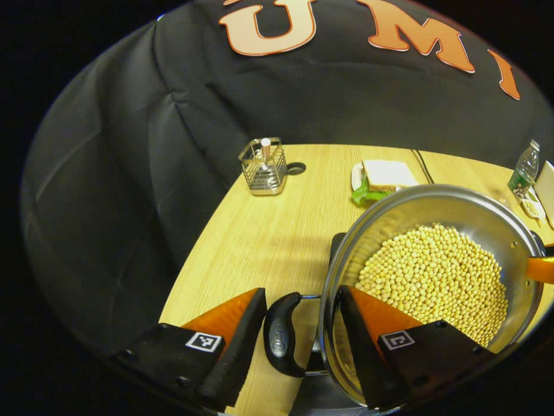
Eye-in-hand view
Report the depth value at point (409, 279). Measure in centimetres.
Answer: That's 14.1 cm.
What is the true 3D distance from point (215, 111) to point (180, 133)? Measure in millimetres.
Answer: Looks like 181 mm.
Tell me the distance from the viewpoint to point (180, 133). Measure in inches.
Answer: I'd say 22.2 in.
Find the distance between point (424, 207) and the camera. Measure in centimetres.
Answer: That's 15.8 cm.
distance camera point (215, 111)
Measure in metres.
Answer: Roughly 0.481 m from the viewpoint.
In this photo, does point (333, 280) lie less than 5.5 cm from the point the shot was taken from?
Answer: No.
